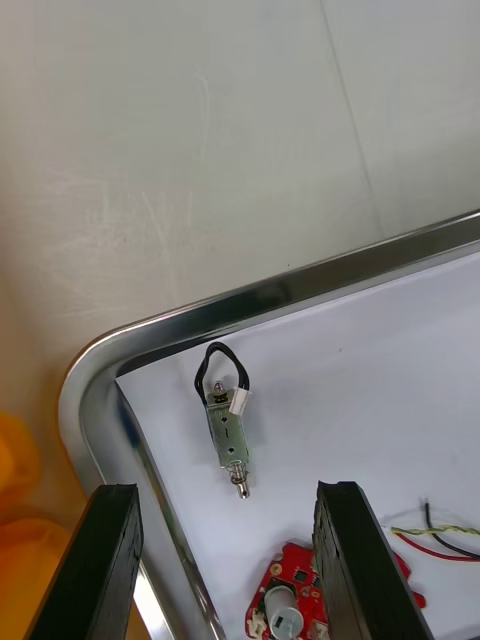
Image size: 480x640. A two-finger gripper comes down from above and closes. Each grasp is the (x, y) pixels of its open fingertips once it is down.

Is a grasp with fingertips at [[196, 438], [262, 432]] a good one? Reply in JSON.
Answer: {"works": true}

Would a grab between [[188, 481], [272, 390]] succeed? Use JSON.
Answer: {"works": false, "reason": "slips"}

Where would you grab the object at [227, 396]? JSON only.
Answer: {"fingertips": [[190, 445], [269, 440]]}

